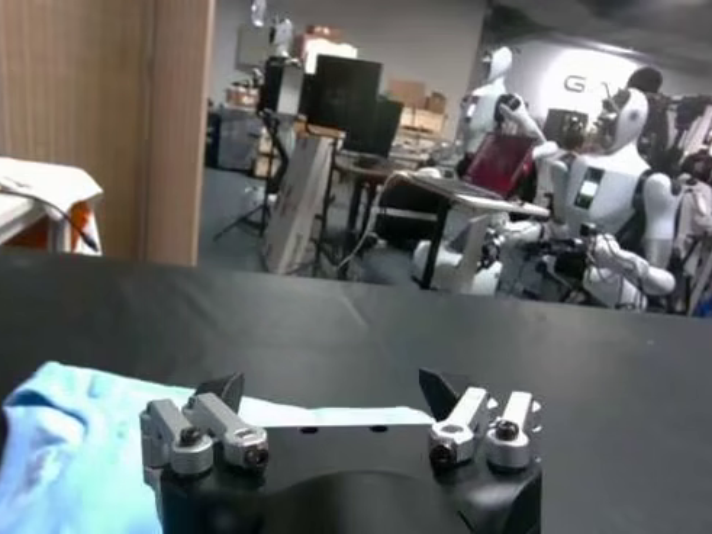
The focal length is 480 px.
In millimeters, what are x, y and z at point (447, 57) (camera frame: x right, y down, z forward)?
(1264, -2933, 6796)

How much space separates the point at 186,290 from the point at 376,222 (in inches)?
143.10

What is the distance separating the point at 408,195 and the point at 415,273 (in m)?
0.942

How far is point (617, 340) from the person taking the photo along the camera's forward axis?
26.15 inches

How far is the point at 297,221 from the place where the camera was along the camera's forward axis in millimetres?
2564

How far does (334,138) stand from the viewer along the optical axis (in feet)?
7.956

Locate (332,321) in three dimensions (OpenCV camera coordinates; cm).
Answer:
(-2.8, 6.2, 54.0)

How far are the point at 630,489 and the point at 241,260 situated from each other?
9.222 ft

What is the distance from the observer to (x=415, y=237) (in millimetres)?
4065

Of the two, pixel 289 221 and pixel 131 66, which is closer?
pixel 131 66

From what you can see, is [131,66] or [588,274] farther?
[588,274]

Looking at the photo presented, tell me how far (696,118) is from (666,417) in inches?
91.86

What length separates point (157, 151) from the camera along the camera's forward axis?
1683 mm

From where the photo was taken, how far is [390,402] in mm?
416

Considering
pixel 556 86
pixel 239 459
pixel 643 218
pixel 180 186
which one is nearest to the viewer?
pixel 239 459

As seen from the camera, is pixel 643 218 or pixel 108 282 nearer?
pixel 108 282

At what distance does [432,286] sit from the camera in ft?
9.861

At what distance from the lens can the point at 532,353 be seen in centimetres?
57.0

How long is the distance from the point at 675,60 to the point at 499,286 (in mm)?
4870

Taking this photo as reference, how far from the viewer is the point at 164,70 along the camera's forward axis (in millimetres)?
1571

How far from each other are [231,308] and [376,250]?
335.1cm

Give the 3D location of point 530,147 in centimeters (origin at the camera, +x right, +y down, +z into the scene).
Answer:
(64.2, -44.4, 182.8)

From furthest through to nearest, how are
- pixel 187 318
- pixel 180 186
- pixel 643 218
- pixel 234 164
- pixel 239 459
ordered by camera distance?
pixel 234 164 > pixel 643 218 > pixel 180 186 > pixel 187 318 > pixel 239 459
